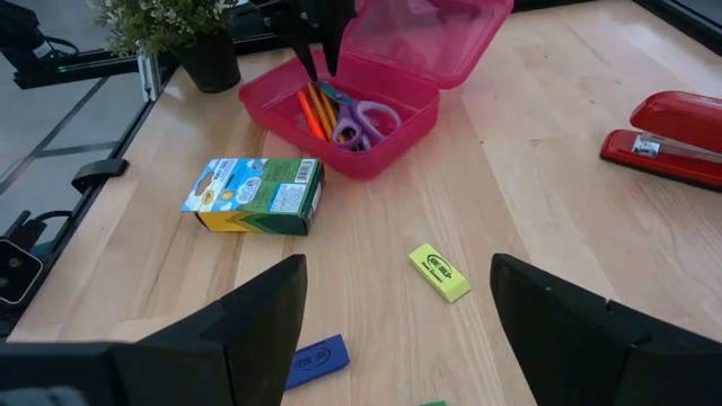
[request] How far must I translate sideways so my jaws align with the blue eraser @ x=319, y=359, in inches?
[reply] 1.5 in left
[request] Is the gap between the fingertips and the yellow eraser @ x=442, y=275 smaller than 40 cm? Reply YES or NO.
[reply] YES
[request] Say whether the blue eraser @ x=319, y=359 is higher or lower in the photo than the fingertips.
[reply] lower
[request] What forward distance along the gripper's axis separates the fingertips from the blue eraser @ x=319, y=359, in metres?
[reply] about 0.093 m
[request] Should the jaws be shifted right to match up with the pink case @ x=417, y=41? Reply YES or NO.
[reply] YES
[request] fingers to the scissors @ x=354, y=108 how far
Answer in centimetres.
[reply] about 32.1 cm
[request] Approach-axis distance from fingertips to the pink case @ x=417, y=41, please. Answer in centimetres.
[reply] about 38.3 cm
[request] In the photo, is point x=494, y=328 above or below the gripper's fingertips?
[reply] below
